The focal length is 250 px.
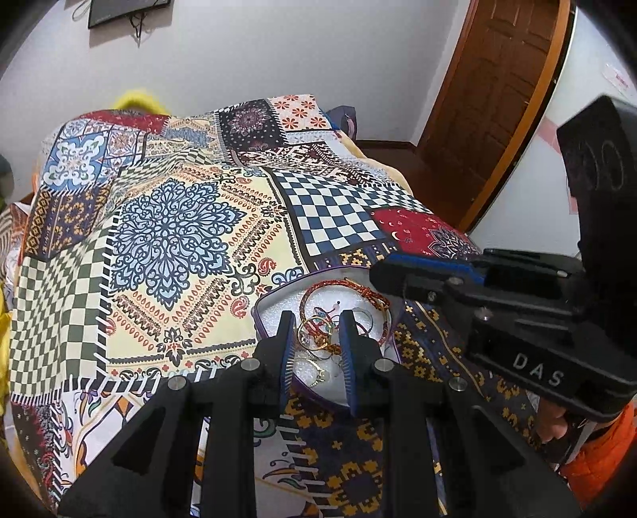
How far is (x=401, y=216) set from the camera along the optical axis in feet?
0.910

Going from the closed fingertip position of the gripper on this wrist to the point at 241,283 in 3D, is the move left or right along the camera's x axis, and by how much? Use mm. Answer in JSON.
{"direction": "left", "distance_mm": 60}

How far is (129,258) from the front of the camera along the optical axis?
0.523 ft

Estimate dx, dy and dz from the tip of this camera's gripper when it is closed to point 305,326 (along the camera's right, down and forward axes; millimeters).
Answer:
(-8, 9, 19)

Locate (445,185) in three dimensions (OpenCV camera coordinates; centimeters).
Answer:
(101.4, -57.0, 172.1)

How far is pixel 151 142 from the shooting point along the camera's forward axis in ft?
1.054

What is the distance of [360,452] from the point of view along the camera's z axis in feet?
0.381

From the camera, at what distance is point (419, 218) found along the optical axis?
284 millimetres

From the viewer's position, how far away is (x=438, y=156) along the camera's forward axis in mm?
1699

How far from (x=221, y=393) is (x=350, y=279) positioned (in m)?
0.127

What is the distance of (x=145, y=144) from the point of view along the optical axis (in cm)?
31.6

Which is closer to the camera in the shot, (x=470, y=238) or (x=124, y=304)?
(x=124, y=304)

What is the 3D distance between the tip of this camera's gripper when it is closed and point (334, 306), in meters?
0.036

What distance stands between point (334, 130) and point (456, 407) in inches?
24.51

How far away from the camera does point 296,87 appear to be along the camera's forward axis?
3.718ft

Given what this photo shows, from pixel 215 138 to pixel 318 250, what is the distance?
43.2cm

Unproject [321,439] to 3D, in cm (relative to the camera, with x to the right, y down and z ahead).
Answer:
(0.2, 11.4, 12.3)

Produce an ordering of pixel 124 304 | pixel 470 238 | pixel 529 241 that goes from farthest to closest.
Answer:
pixel 470 238
pixel 529 241
pixel 124 304

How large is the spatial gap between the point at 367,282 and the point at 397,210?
150mm

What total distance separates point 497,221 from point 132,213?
1281 mm

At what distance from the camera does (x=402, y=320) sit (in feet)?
0.615

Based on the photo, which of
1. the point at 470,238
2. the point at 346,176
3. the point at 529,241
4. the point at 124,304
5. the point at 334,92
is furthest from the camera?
the point at 334,92

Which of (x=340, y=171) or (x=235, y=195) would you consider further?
(x=340, y=171)

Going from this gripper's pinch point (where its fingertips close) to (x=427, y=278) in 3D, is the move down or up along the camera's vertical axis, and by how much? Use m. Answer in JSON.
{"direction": "up", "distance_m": 0.024}

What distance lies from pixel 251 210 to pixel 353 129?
1.236 metres

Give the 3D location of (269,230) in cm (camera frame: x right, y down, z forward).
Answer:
(-4.4, -2.3, 21.2)
